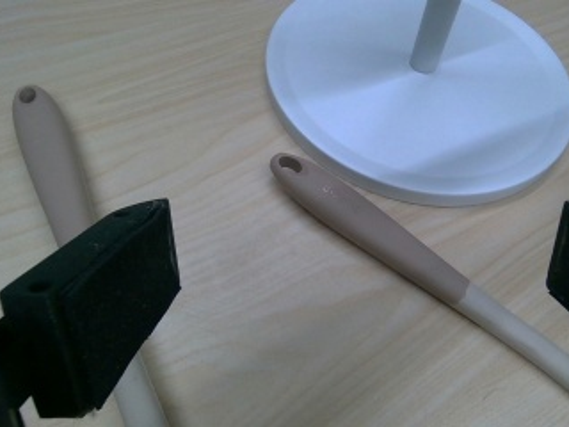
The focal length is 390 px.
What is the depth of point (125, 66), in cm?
24.6
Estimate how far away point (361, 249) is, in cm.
20.1
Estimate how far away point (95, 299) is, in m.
0.06
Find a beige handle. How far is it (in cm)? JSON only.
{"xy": [336, 205], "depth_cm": 19.7}
